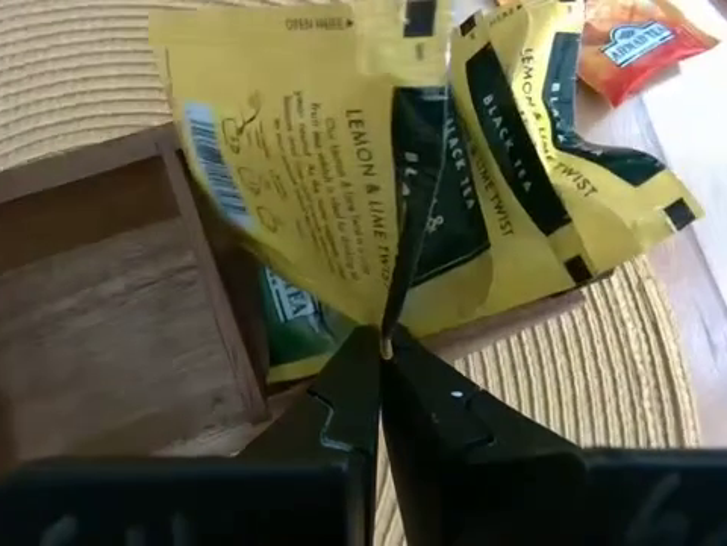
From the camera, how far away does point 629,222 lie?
0.111 meters

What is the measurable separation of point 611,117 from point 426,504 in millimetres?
184

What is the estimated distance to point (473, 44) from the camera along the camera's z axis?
4.38 inches

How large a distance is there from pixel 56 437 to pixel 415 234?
0.120 metres

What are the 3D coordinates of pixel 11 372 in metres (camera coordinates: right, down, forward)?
(-0.103, 0.029, 0.139)

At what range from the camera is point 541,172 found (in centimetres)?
11.1

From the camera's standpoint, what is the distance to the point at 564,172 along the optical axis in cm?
11.2

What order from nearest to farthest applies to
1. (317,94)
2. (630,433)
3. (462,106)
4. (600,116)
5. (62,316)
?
(317,94)
(462,106)
(62,316)
(630,433)
(600,116)

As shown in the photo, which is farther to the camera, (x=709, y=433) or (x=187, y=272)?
(x=709, y=433)

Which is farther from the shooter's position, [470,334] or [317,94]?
[470,334]

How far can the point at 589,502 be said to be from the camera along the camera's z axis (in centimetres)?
3.7

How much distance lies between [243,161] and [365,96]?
0.029 m

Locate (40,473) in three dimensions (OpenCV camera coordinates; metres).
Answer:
(-0.023, 0.014, 0.034)

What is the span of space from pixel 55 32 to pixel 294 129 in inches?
5.70

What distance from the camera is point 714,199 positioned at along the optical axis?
198 mm

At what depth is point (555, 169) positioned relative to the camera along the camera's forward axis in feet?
0.367

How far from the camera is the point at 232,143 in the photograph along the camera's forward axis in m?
0.095
